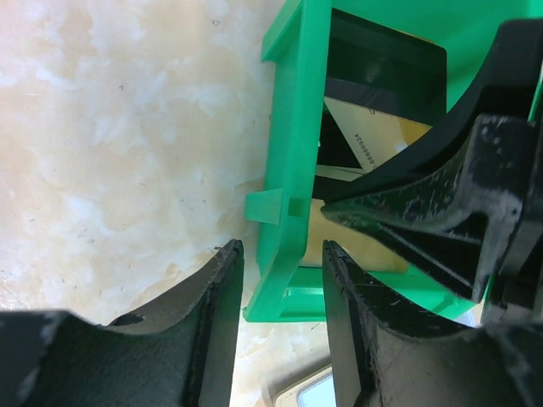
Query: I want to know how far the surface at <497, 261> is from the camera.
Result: Roughly 9.7 cm from the viewpoint.
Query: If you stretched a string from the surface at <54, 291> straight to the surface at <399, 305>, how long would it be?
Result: Close to 17.1 cm.
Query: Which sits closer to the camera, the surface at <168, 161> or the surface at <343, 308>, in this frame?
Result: Closer: the surface at <343, 308>
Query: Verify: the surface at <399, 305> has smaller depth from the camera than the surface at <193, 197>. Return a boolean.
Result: True
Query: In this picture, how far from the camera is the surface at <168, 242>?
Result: I'd say 19.9 cm.
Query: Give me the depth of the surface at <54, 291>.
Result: 18.5 cm.
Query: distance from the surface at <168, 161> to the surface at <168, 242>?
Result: About 4.4 cm.
